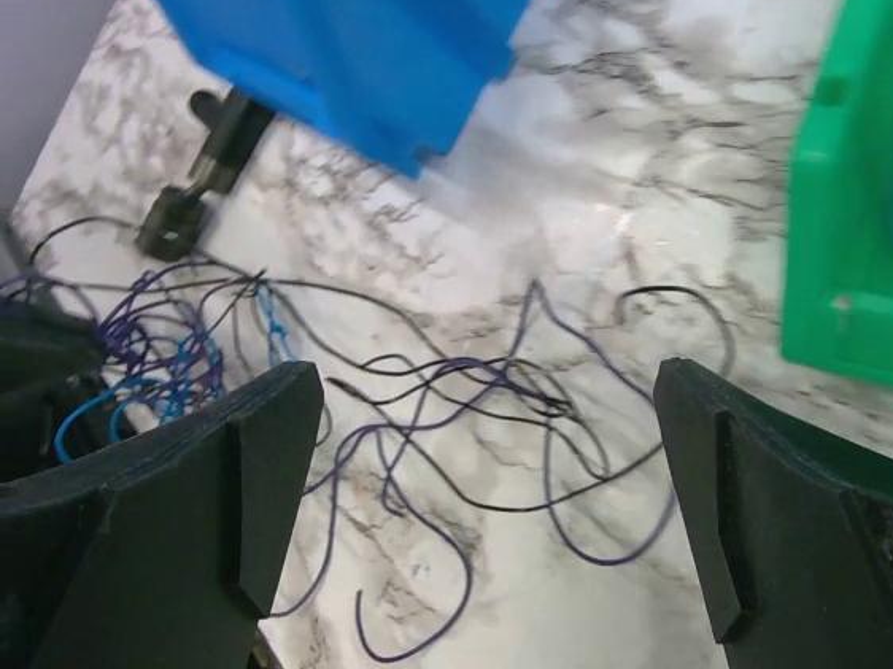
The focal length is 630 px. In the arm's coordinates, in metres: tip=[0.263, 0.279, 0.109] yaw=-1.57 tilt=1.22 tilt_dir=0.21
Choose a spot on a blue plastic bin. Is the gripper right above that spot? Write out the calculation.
Blue plastic bin: pixel (361, 19)
Where the gripper would land: (626, 409)
Offset right in the image ≈ -0.057 m
Offset up in the image ≈ 0.132 m
Image right, in the arm's axes = (cos(yaw), sin(yaw)) = (cos(-1.57), sin(-1.57)) = (0.001, -1.000)
Image up, in the arm's axes = (-sin(yaw), cos(yaw)) = (1.000, 0.001)
Move = offset right × image right + offset up × image up = -0.057 × (0.001, -1.000) + 0.132 × (1.000, 0.001) = (0.132, 0.057) m
New position = tip + move = (0.263, 0.279) + (0.132, 0.057) = (0.395, 0.336) m
Length of the move = √(0.132² + 0.057²) = 0.144 m
Lined up (within 0.02 m)? 0.144 ≥ 0.02, so no
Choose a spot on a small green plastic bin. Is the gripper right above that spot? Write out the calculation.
Small green plastic bin: pixel (874, 313)
Where the gripper would land: (626, 409)
Offset right in the image ≈ 0.082 m
Offset up in the image ≈ 0.014 m
Image right, in the arm's axes = (cos(yaw), sin(yaw)) = (cos(-1.57), sin(-1.57)) = (0.001, -1.000)
Image up, in the arm's axes = (-sin(yaw), cos(yaw)) = (1.000, 0.001)
Move = offset right × image right + offset up × image up = 0.082 × (0.001, -1.000) + 0.014 × (1.000, 0.001) = (0.014, -0.082) m
New position = tip + move = (0.263, 0.279) + (0.014, -0.082) = (0.277, 0.197) m
Length of the move = √(0.014² + (-0.082)²) = 0.083 m
Lined up (within 0.02 m)? 0.083 ≥ 0.02, so no
